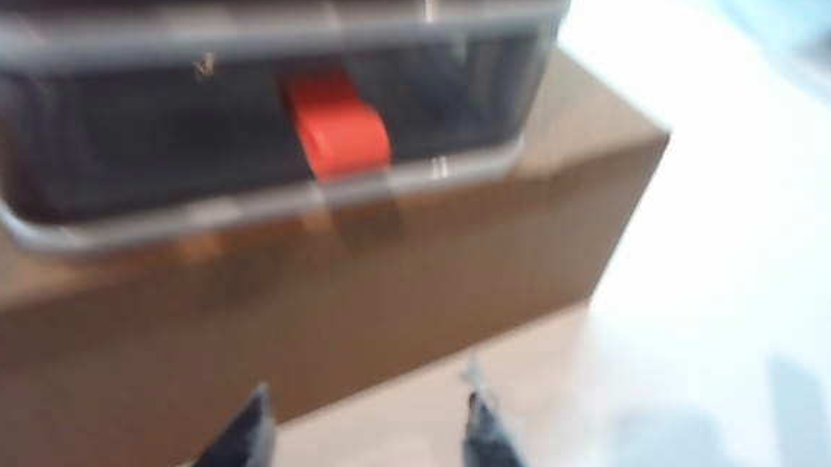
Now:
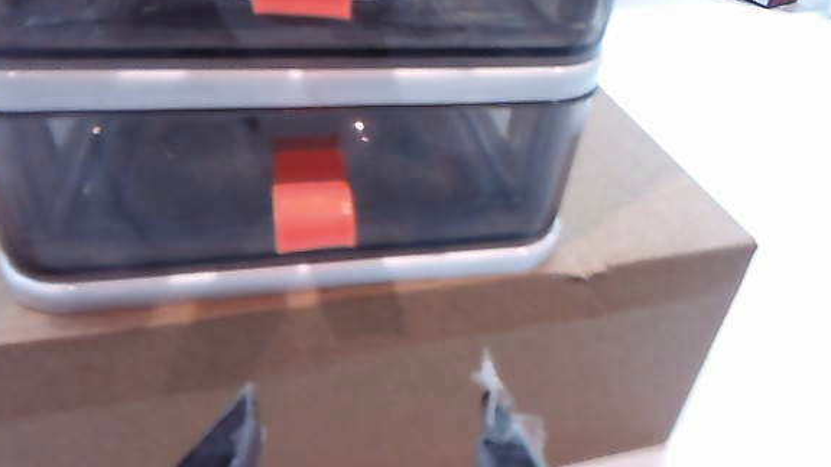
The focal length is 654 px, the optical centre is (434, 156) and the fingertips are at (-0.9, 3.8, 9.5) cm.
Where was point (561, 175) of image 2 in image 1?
[532, 89]
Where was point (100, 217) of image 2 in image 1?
[123, 160]
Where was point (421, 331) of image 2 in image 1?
[418, 239]
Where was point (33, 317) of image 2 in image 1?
[55, 268]
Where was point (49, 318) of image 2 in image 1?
[74, 268]
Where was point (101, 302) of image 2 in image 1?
[125, 245]
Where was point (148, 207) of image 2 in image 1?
[169, 145]
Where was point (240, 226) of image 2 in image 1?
[261, 157]
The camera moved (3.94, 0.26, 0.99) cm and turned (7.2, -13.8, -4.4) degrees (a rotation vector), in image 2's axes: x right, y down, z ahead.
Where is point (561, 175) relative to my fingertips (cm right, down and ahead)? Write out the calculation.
Match in image 1: (532, 89)
Lens distortion: small
Corrected for the turn = (532, 89) rotated by (-7.2, 13.8, 4.4) degrees = (704, 185)
Parallax in x = 704 - 561 = 143 px
Pixels from centre = 704 - 434 = 270 px
Depth = (focal length × move right - pixels from centre × move ahead) / parallax = (654 × 3.94 - 270 × 0.99) / 143 = (2576.76 - 267.3) / 143 = 2309.46 / 143 = 16.2 cm
Right of the camera = (x - centre x) × depth / focal length = (561 - 434) × 16.2 / 654 = 3.1 cm
Down from the camera = (y - centre y) × depth / focal length = (175 - 156) × 16.2 / 654 = 0.5 cm
From the fingertips = (right, down, depth) - fingertips = (3.1, 0.5, 16.2) - (-0.9, 3.8, 9.5) = (4.0, -3.3, 6.7) cm
Between the fingers? no
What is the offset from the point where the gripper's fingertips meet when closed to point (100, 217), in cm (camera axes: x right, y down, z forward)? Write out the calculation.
Match in image 1: (123, 160)
Lens distortion: small
Corrected for the turn = (123, 160) rotated by (-7.2, 13.8, 4.4) degrees = (296, 223)
Parallax in x = 296 - 100 = 196 px
Pixels from centre = 296 - 434 = -138 px
Depth = (focal length × move right - pixels from centre × move ahead) / parallax = (654 × 3.94 - (-138) × 0.99) / 196 = (2576.76 - (-136.62)) / 196 = 2713.38 / 196 = 13.8 cm
Right of the camera = (x - centre x) × depth / focal length = (100 - 434) × 13.8 / 654 = -7.0 cm
Down from the camera = (y - centre y) × depth / focal length = (217 - 156) × 13.8 / 654 = 1.3 cm
From the fingertips = (right, down, depth) - fingertips = (-7.0, 1.3, 13.8) - (-0.9, 3.8, 9.5) = (-6.1, -2.5, 4.3) cm
Between the fingers? no
